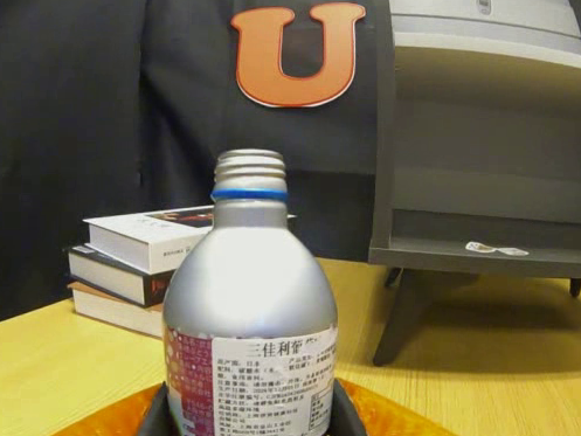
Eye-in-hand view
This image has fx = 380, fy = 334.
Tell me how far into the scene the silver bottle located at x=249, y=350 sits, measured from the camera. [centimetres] 9.7 centimetres.
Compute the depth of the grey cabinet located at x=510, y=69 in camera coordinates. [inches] 10.8 inches.
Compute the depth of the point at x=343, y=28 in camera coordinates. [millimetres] 676 millimetres.
